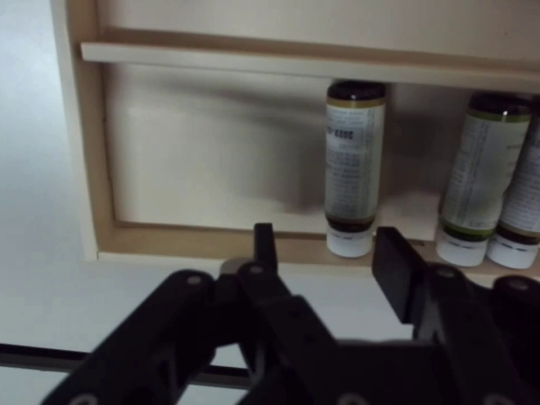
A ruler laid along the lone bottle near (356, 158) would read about 3.2 in.
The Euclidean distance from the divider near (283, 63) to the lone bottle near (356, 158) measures 2.0 in.
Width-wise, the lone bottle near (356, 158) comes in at 0.9 in.
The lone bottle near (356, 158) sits 6.9 in from the camera.
